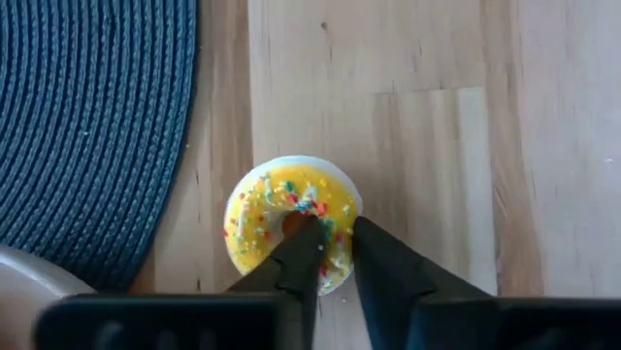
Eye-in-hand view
camera to the bare wooden table seen at (438, 146) distance pls
Use a full sentence. -> From the lens, the bare wooden table seen at (438, 146) is about 0.120 m away.
camera to the point at (352, 147) distance pls
Use a full sentence. -> From the lens, the point at (352, 147) is about 0.124 m away.
camera to the point at (189, 17) distance pls
Use a full sentence. -> From the lens, the point at (189, 17) is about 0.132 m away.
camera to the dark round mat seen at (87, 126) distance pls
Use a full sentence. -> From the lens, the dark round mat seen at (87, 126) is about 0.136 m away.
camera to the yellow donut seen at (281, 216) distance pls
Use a full sentence. -> From the lens, the yellow donut seen at (281, 216) is about 0.107 m away.
camera to the point at (527, 146) distance pls
Use a full sentence. -> From the lens, the point at (527, 146) is about 0.116 m away.
When you look at this photo, can you tell me which of the two, the point at (481, 322) or the point at (241, 64), is positioned farther away from the camera that took it? Use a full sentence. -> Seen from the camera, of the point at (481, 322) and the point at (241, 64) the further one is the point at (241, 64).
The point at (32, 166) — depth? Use a full sentence. -> The range from the camera to the point at (32, 166) is 0.140 m.
